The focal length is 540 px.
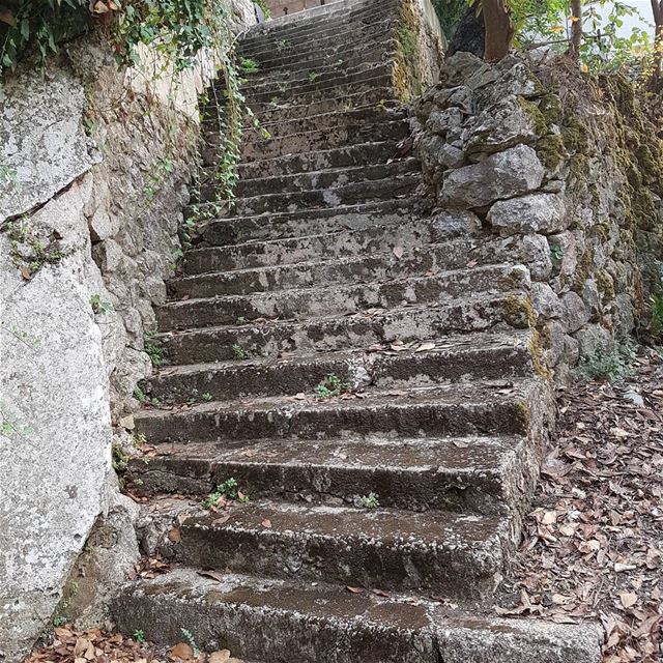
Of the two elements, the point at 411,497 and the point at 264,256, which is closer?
the point at 411,497

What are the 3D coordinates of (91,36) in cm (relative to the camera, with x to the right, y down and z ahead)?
(-104, -128, 234)

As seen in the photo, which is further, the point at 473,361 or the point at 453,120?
the point at 453,120

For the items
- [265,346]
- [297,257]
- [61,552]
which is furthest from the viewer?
[297,257]

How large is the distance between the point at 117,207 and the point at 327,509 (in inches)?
87.5

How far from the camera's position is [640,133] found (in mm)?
5590

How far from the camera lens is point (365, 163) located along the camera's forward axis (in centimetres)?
469

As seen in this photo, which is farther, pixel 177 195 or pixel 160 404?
pixel 177 195

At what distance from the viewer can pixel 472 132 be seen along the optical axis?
3.55 metres

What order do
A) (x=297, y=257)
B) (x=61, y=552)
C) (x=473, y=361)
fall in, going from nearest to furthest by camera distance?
(x=61, y=552), (x=473, y=361), (x=297, y=257)

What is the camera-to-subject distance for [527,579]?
1917 mm

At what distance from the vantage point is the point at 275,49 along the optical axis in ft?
24.2

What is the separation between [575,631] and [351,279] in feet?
7.80

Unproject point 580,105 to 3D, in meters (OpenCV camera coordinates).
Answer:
(1.88, -1.71, 4.07)

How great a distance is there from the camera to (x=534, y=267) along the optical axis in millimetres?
3322

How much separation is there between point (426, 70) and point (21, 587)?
294 inches

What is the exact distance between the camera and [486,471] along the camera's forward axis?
2.05 metres

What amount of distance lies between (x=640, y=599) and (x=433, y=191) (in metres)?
2.85

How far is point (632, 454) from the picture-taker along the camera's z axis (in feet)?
8.75

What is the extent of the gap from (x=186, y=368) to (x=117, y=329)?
469 millimetres

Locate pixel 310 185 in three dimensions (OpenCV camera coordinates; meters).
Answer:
(-0.18, -1.23, 4.57)

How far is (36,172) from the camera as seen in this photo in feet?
7.25

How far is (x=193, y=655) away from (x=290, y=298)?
6.61 feet
